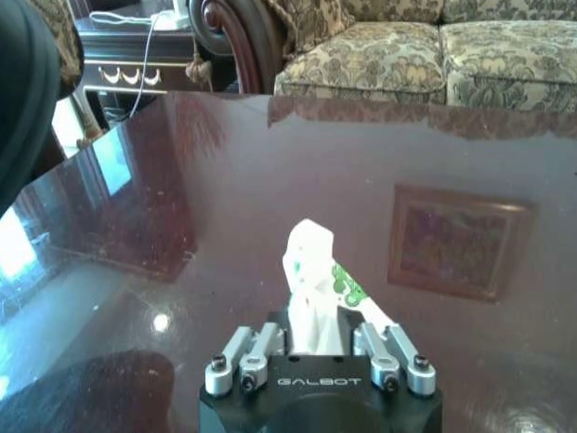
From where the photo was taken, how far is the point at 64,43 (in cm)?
83.4

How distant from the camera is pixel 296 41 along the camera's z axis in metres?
1.061

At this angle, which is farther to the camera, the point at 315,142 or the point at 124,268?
the point at 315,142

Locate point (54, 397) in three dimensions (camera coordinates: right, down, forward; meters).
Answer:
(-0.164, 0.095, 0.212)

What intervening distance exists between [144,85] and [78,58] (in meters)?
0.507

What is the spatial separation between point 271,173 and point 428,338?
10.01 inches

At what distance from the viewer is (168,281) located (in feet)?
0.923

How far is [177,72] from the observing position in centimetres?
127.4

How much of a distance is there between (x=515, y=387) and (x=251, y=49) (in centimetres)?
102.0

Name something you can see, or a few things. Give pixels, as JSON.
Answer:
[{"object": "white-and-green paper scrap", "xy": [314, 273]}]

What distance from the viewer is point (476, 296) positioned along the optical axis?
243mm

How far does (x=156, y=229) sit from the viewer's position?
13.37 inches

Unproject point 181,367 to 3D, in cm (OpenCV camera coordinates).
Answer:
(-7.9, 8.3, 22.2)

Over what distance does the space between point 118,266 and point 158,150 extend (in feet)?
0.696

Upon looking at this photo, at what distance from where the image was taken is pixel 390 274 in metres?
0.267

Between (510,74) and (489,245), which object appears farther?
(510,74)

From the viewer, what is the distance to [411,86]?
0.866 meters
